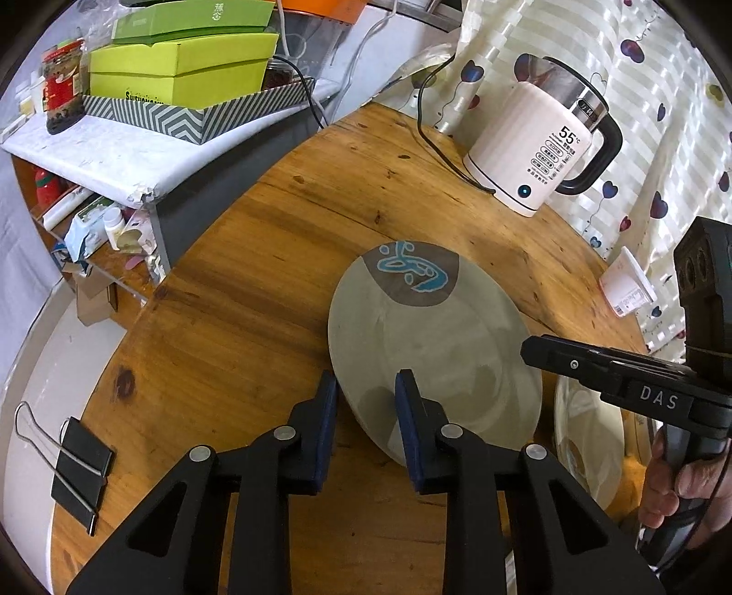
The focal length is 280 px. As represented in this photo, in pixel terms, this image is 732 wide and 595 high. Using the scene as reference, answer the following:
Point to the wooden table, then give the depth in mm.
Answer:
(255,330), 134 mm

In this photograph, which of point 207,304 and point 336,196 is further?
point 336,196

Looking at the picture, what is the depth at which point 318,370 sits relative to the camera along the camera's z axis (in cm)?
13.5

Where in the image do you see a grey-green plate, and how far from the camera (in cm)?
[434,347], 15.8 cm

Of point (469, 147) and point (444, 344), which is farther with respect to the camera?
point (469, 147)

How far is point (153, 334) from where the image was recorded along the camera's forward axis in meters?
0.111

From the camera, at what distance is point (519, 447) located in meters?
0.130

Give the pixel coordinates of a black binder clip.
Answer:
[77, 472]

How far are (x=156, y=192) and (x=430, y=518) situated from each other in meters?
0.283

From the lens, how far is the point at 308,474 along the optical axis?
0.218ft

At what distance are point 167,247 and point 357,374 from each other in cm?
25.7

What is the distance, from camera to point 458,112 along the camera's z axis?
405 mm

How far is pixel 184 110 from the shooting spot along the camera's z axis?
0.167m

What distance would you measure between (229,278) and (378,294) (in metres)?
0.084

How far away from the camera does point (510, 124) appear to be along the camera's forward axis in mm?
283

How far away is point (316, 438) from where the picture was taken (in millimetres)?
78

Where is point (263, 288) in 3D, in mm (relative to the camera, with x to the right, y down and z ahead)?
(-55, -10, 147)

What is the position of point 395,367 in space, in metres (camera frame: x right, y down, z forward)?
(0.016, 0.030, 0.140)

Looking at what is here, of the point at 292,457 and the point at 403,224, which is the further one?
the point at 403,224

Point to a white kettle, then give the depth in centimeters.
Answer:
[539,151], 27.5 centimeters

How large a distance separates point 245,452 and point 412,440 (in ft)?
0.168
